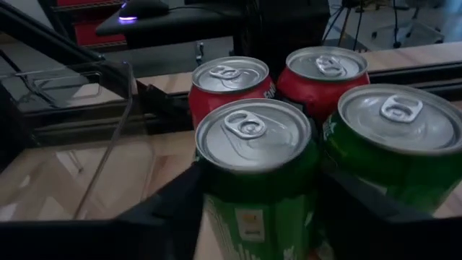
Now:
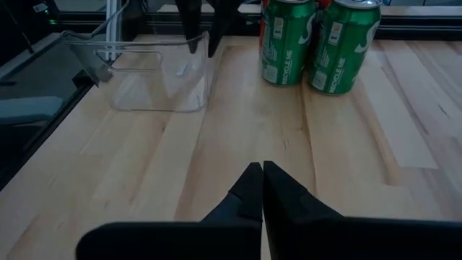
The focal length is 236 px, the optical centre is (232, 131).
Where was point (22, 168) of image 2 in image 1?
out of view
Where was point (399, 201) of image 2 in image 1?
out of view
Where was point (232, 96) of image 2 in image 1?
out of view
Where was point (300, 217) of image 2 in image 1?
on the gripper
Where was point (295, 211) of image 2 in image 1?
on the gripper
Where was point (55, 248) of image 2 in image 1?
out of view
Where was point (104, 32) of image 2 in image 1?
out of view
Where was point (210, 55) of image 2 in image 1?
moved
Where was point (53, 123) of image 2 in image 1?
out of view
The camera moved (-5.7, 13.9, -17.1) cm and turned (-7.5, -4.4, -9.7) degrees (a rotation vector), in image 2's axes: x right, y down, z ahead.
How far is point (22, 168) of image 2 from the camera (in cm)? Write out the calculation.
Match in image 1: out of view, so can't triangulate
Estimated depth ≈ 26.9 cm
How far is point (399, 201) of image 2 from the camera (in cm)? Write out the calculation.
Match in image 1: out of view, so can't triangulate
Estimated depth ≈ 22.9 cm
